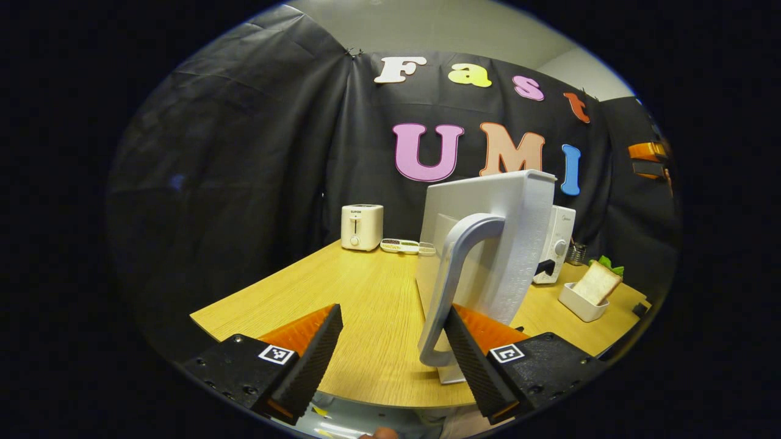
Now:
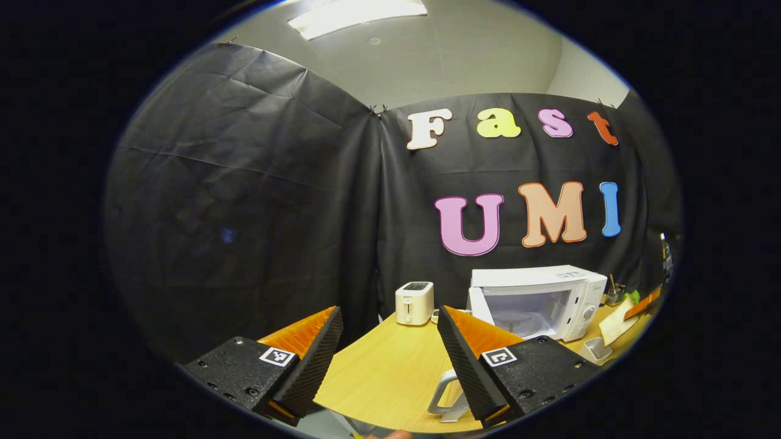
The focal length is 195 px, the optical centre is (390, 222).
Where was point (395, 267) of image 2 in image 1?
[343, 188]
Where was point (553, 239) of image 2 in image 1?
hidden
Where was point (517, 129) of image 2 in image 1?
[488, 82]
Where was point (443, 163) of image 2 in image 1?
[407, 95]
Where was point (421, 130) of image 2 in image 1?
[392, 69]
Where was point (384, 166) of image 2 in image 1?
[346, 95]
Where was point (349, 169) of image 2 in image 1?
[311, 90]
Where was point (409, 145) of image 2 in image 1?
[376, 79]
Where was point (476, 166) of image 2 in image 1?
[440, 101]
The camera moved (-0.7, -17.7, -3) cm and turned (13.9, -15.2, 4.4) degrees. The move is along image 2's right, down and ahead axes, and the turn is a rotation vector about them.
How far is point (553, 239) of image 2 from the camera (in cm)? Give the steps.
Same point in image 1: hidden, so can't triangulate
Depth ≈ 59.1 cm
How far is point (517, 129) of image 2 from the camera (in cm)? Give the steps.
Same point in image 1: (488, 82)
Lens distortion: too large to triangulate
Depth ≈ 70.5 cm
